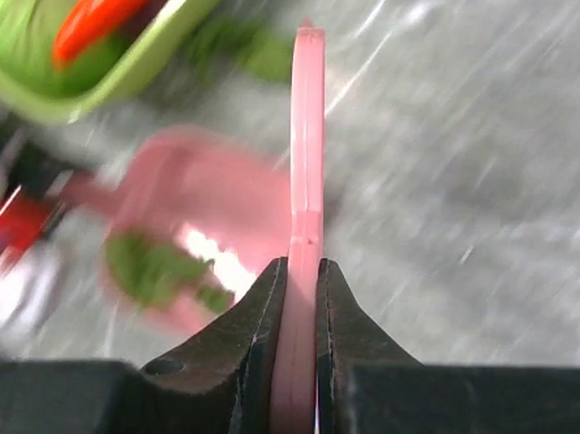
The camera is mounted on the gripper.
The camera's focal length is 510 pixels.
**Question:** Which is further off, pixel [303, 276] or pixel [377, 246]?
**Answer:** pixel [377, 246]

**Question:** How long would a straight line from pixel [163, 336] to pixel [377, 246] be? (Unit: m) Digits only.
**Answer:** 0.209

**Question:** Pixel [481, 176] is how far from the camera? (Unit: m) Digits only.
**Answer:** 0.372

